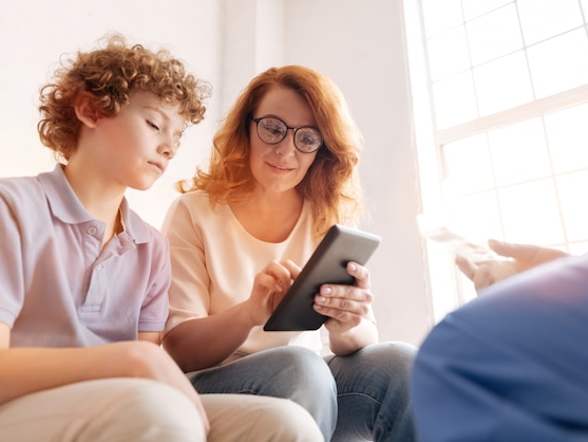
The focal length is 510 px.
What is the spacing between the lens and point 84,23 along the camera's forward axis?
7.52ft

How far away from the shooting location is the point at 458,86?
2.65 meters

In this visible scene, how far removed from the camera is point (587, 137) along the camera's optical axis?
220cm

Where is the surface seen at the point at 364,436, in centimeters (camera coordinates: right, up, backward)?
(14, -43, -103)

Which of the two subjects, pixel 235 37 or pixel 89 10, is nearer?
pixel 89 10

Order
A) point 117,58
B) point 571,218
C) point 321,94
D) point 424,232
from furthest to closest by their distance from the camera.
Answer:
point 571,218
point 321,94
point 117,58
point 424,232

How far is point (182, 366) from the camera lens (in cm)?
105

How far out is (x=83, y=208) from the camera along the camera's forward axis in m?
0.87

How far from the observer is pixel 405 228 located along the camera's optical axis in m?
2.31

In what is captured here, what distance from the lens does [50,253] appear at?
0.77 metres

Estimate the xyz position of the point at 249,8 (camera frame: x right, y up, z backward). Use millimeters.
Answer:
(-265, 1266, -3065)

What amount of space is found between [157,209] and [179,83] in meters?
1.48

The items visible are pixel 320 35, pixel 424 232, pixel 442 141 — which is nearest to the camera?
pixel 424 232

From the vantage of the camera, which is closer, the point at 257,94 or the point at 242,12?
the point at 257,94

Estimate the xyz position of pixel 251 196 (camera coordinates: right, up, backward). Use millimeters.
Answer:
(-111, 65, -1343)

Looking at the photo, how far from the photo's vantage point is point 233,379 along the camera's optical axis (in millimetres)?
932

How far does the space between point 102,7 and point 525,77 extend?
200 cm

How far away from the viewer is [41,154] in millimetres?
2016

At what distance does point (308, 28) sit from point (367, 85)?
703mm

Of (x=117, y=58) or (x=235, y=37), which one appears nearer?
(x=117, y=58)

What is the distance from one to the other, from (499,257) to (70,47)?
2.09 m

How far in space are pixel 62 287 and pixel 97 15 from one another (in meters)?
1.98

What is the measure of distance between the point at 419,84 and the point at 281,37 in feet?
3.41
